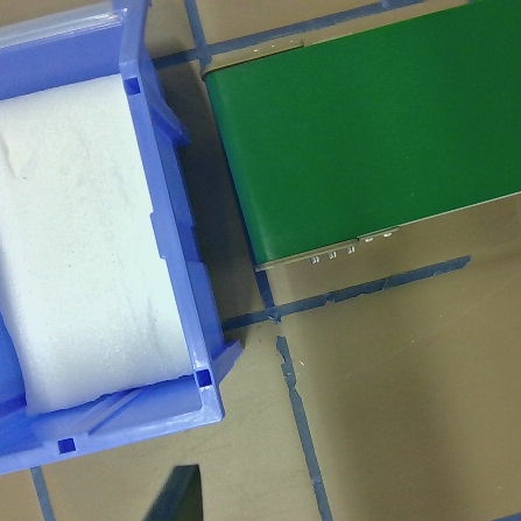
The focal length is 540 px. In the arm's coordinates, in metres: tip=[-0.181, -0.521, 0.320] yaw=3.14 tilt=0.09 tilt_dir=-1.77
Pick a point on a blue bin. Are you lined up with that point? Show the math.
Blue bin: pixel (96, 41)
Spot straight below the gripper: (328, 339)
Gap right in the image ≈ -0.176 m
Gap up in the image ≈ 0.238 m
Image right, in the arm's axes = (cos(yaw), sin(yaw)) = (cos(3.14), sin(3.14)) = (-1.000, 0.002)
Image up, in the arm's axes = (-sin(yaw), cos(yaw)) = (-0.002, -1.000)
Move = gap right × image right + gap up × image up = -0.176 × (-1.000, 0.002) + 0.238 × (-0.002, -1.000) = (0.176, -0.238) m
Target = tip + move = (-0.181, -0.521) + (0.176, -0.238) = (-0.005, -0.759) m
Distance to move = √(0.176² + (-0.238)²) = 0.296 m
Lined up (within 0.02 m)? 0.296 ≥ 0.02, so no
